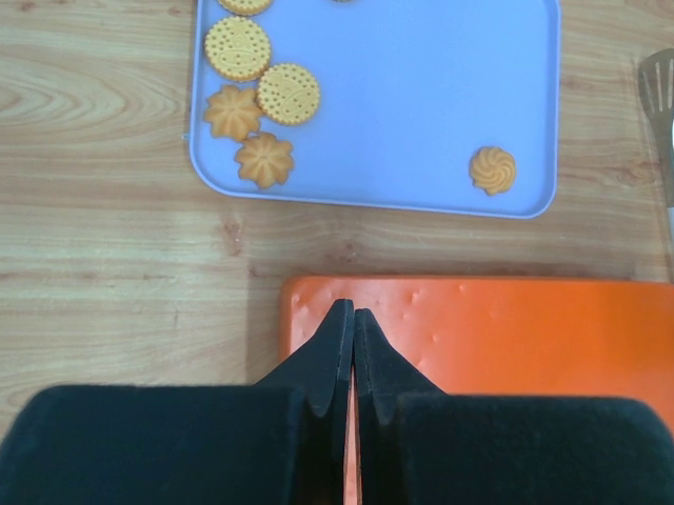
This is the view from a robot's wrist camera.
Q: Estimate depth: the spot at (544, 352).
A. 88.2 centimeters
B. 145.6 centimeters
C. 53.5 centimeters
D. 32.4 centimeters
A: D
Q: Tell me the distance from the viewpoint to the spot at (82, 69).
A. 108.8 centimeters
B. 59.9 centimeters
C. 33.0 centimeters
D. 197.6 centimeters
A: C
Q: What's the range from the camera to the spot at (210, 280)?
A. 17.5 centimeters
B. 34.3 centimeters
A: B
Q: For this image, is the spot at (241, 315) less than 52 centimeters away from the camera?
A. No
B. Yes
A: B
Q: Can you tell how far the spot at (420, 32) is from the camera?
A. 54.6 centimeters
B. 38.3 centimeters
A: B
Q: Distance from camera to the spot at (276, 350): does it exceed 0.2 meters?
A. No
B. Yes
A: B
